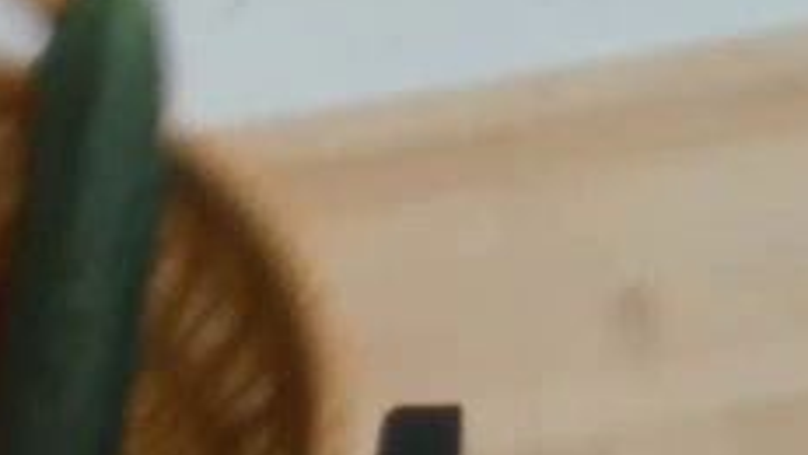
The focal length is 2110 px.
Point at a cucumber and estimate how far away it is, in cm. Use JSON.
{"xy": [68, 327], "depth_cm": 53.5}
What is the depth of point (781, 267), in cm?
65.2
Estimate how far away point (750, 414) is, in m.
0.619
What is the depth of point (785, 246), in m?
0.658
